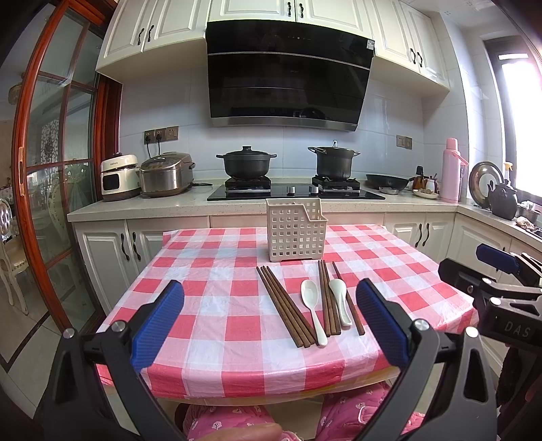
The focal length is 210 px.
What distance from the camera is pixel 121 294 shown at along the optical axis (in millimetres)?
841

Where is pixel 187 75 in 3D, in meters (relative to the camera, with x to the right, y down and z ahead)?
(-0.548, -0.977, 1.047)

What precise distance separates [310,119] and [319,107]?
9.9 centimetres

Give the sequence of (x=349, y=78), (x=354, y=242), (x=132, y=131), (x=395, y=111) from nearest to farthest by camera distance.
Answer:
(x=354, y=242), (x=349, y=78), (x=132, y=131), (x=395, y=111)

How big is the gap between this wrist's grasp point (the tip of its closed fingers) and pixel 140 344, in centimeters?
8.7

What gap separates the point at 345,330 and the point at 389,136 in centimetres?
151.2

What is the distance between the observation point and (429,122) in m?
1.18

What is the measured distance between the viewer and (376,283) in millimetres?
406

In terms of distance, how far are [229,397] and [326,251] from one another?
0.46 m

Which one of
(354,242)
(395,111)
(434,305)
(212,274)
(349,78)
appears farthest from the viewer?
(395,111)

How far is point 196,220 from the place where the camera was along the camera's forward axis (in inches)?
29.90

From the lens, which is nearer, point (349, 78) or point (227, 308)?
point (227, 308)

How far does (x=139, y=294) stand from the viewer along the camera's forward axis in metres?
0.36

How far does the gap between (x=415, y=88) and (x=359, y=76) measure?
666mm

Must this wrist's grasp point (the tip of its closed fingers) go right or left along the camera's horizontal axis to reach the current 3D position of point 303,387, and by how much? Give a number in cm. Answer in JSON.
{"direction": "right", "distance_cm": 4.8}

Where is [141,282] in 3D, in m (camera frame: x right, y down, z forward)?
(-0.298, 0.137, 0.407)

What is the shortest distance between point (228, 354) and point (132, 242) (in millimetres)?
750

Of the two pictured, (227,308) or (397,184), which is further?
(397,184)

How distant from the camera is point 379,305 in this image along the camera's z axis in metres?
0.09

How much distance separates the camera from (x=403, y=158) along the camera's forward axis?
1.35 m

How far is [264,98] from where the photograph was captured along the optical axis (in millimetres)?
1010

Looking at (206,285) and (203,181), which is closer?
(206,285)

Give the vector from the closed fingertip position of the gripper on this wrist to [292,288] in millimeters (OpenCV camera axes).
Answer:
(46, 98, 283)

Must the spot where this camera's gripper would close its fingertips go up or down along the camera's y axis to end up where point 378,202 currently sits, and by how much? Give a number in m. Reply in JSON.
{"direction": "up", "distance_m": 0.125}

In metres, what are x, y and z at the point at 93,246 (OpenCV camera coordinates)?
(-0.865, 0.113, 0.749)

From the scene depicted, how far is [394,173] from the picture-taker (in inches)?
54.27

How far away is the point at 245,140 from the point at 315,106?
48.1cm
